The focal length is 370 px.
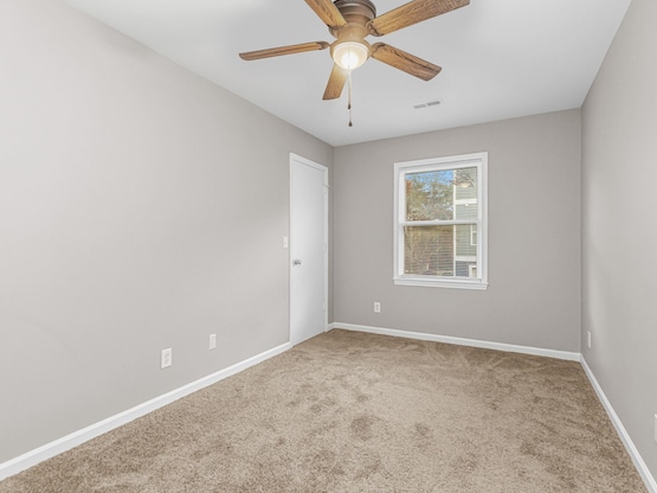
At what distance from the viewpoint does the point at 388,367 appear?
11.2 ft

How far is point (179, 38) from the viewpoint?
2.39 metres

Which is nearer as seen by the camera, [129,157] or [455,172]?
[129,157]

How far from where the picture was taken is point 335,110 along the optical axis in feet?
11.9

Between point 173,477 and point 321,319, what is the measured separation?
293 centimetres

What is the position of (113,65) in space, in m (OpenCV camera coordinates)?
(-1.36, -1.13, 2.29)

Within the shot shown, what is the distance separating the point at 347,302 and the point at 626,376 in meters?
3.12

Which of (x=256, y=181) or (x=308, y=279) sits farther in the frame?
(x=308, y=279)

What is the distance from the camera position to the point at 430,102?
346 centimetres

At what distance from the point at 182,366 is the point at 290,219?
1.86m

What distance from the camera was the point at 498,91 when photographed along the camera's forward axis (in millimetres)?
3237

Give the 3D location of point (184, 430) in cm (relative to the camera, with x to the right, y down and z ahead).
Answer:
(-89, 114, 226)

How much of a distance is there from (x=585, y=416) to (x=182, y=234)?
307cm

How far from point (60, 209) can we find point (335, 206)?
130 inches

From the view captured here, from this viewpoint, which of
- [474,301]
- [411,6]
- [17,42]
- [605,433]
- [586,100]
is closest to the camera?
[411,6]

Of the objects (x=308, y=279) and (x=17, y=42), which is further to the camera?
(x=308, y=279)

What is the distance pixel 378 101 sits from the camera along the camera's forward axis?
3.44m

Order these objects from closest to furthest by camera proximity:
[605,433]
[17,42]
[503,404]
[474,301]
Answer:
1. [17,42]
2. [605,433]
3. [503,404]
4. [474,301]

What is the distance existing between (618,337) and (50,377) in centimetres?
331

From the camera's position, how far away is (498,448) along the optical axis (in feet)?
6.83

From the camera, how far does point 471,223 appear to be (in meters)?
4.16

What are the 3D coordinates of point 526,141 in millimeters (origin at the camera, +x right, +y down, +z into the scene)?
(2059, -1092, 3858)

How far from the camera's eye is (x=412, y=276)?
178 inches
